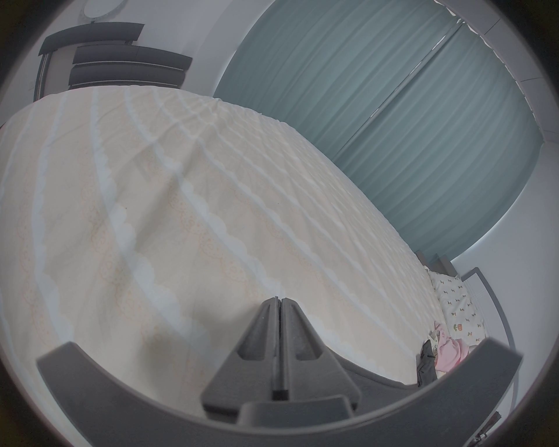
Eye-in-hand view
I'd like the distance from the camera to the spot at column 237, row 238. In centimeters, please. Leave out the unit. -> 14.9
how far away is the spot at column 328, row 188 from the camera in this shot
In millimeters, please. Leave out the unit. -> 461
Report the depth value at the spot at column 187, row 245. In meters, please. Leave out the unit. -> 0.114
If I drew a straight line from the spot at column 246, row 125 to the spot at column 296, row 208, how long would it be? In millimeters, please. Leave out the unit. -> 351
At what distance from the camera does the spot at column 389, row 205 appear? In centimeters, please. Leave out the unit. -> 121.7
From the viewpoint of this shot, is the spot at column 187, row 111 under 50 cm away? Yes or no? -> yes
